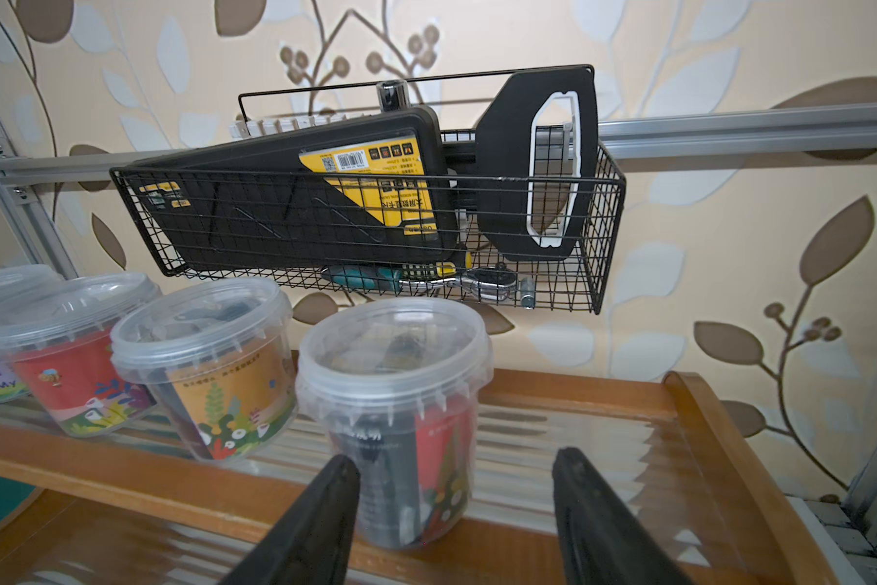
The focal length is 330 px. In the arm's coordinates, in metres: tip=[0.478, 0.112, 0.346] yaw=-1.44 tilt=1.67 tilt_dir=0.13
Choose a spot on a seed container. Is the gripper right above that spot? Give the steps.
Seed container: at (394, 415)
Going straight down, the gripper lands at: (462, 570)
Offset right in the image ~ -0.015 m
Offset up in the image ~ 0.006 m
Image right, in the arm's axes = (cos(yaw), sin(yaw)) = (cos(-1.44), sin(-1.44)) = (0.130, -0.991)
Image up, in the arm's axes = (-sin(yaw), cos(yaw)) = (0.991, 0.130)
Move = offset right * image right + offset up * image up = -0.015 * (0.130, -0.991) + 0.006 * (0.991, 0.130) = (0.004, 0.016) m
Target = tip + move = (0.478, 0.112) + (0.004, 0.016) = (0.482, 0.128) m
Distance to move = sqrt(0.004**2 + 0.016**2) = 0.016 m
Lined up (within 0.02 m)? 0.016 < 0.02, so yes
